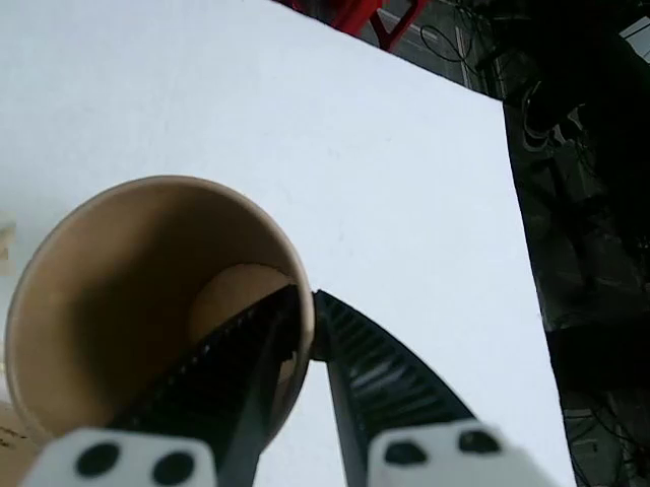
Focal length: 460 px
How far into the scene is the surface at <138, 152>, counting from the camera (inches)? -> 12.5 inches.
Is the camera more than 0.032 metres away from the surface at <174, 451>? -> Yes.
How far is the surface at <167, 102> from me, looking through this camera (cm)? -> 33.9 centimetres.
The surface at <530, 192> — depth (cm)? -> 162.4 centimetres.
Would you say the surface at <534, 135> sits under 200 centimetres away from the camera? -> Yes.
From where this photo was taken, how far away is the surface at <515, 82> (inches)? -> 68.6 inches.
